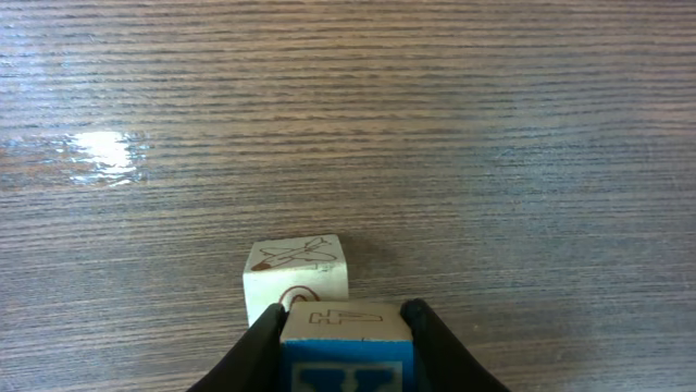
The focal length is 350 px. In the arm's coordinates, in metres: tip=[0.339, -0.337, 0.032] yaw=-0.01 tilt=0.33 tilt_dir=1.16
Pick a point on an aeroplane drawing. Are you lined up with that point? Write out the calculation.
Aeroplane drawing: pixel (281, 255)
Where the gripper would land: (345, 321)
Offset right in the picture ≈ -0.018 m
Offset up in the picture ≈ 0.012 m
Picture right, in the arm's axes = (cos(yaw), sin(yaw)) = (cos(-0.01), sin(-0.01)) = (1.000, -0.010)
Picture up, in the arm's axes = (-sin(yaw), cos(yaw)) = (0.010, 1.000)
Move = offset right × picture right + offset up × picture up = -0.018 × (1.000, -0.010) + 0.012 × (0.010, 1.000) = (-0.018, 0.012) m
Goal = tip + move = (0.339, -0.337) + (-0.018, 0.012) = (0.321, -0.325) m
Distance to move = √((-0.018)² + 0.012²) = 0.022 m
Lined up (within 0.02 m)? 0.022 ≥ 0.02, so no
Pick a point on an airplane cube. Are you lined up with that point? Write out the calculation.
Airplane cube: pixel (296, 271)
Where the gripper would land: (345, 321)
Offset right in the picture ≈ -0.013 m
Offset up in the picture ≈ 0.011 m
Picture right, in the arm's axes = (cos(yaw), sin(yaw)) = (cos(-0.01), sin(-0.01)) = (1.000, -0.010)
Picture up, in the arm's axes = (-sin(yaw), cos(yaw)) = (0.010, 1.000)
Move = offset right × picture right + offset up × picture up = -0.013 × (1.000, -0.010) + 0.011 × (0.010, 1.000) = (-0.013, 0.011) m
Goal = tip + move = (0.339, -0.337) + (-0.013, 0.011) = (0.326, -0.326) m
Distance to move = √((-0.013)² + 0.011²) = 0.017 m
Lined up (within 0.02 m)? 0.017 < 0.02, so yes
